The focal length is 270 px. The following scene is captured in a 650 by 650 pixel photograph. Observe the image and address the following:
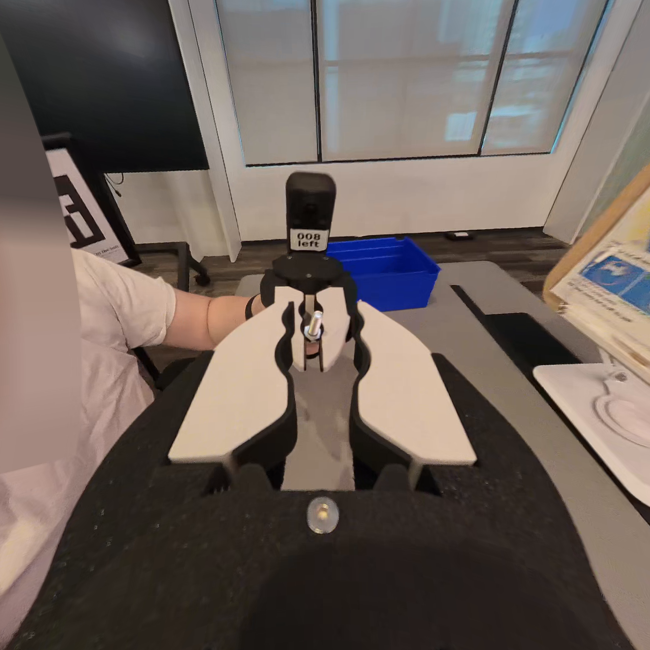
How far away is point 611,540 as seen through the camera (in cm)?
29.0

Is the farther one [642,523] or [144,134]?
[144,134]

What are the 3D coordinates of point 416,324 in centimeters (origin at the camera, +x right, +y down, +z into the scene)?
(20.2, 0.0, 59.9)

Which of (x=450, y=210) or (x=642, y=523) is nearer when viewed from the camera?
(x=642, y=523)

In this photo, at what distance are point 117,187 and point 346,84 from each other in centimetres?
227.1

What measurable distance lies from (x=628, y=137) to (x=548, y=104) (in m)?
0.70

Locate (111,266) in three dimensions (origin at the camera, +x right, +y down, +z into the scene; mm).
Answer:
(-311, -86, 397)

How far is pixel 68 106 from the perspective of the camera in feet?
4.06

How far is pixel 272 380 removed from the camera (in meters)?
0.08

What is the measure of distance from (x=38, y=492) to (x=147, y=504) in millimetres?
341

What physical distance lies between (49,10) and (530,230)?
158.67 inches

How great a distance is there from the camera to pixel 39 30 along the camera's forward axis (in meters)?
1.10

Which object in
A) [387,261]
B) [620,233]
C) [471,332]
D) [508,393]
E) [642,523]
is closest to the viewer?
[642,523]

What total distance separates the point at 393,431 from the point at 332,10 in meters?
3.13

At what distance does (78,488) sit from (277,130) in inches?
115.01

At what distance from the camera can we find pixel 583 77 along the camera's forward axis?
231.7cm

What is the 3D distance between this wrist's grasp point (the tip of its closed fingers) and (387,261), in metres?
0.68

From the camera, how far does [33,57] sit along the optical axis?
1138 millimetres

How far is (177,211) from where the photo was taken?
7.897 feet

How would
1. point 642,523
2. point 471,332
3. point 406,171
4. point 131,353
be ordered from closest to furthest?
1. point 642,523
2. point 471,332
3. point 131,353
4. point 406,171

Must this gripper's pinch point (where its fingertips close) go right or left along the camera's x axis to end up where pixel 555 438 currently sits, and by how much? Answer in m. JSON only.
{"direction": "right", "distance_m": 0.321}

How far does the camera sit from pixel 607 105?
233.4 cm

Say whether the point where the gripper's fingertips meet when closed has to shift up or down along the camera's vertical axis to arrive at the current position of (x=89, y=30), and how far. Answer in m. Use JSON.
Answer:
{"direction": "up", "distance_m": 1.192}

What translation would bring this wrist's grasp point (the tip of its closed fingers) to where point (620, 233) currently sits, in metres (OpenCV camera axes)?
(0.383, -0.108, 0.210)

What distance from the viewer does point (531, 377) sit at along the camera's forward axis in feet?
1.54

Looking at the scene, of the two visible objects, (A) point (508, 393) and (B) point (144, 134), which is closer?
(A) point (508, 393)

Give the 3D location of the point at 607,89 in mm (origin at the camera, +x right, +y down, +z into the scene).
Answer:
(2407, -2006, 2326)
